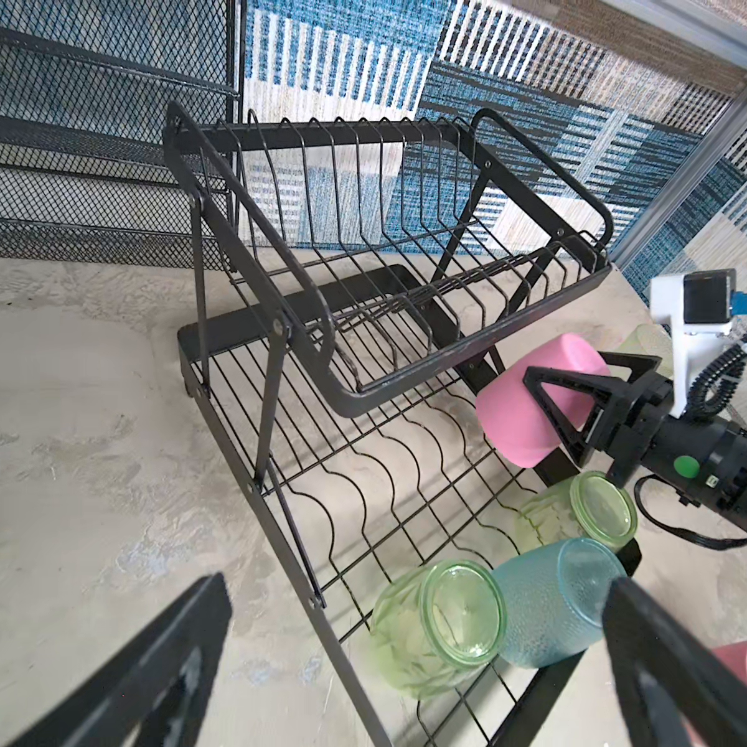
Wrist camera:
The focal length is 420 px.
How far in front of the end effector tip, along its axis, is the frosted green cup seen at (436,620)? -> 11.0 centimetres.
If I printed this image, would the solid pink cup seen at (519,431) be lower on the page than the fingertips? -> No.
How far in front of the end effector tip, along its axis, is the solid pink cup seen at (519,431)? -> 24.3 centimetres.
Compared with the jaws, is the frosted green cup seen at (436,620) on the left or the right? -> Right.
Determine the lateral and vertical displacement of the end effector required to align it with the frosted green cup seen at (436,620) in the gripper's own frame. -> Right by 1.6 centimetres, down by 17.5 centimetres.
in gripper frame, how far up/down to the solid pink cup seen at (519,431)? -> Down by 13.1 centimetres.
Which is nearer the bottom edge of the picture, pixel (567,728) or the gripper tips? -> Pixel (567,728).
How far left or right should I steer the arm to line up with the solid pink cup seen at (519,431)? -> Right by 9.7 centimetres.
